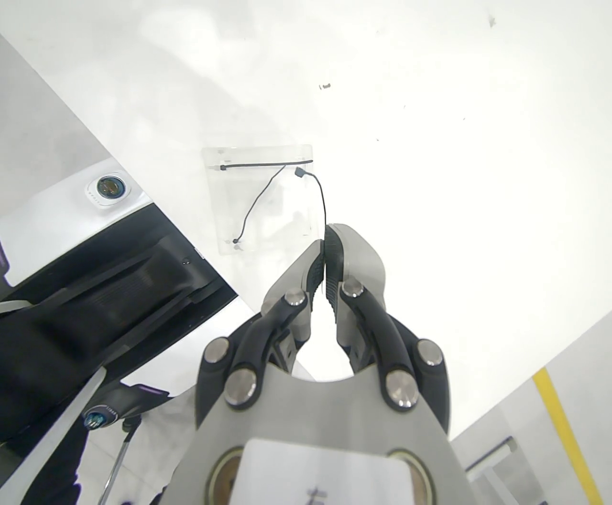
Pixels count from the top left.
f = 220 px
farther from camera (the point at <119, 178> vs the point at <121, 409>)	point at <121, 409>
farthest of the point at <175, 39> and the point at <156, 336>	point at <156, 336>
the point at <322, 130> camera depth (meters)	0.228
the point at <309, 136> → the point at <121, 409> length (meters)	0.791
